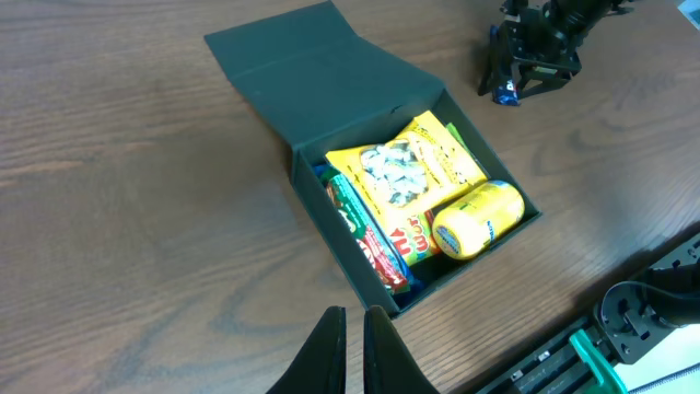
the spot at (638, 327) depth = 399 mm
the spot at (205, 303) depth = 350 mm
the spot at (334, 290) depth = 380 mm
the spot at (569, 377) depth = 375 mm
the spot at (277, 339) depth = 351 mm
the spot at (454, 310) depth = 398 mm
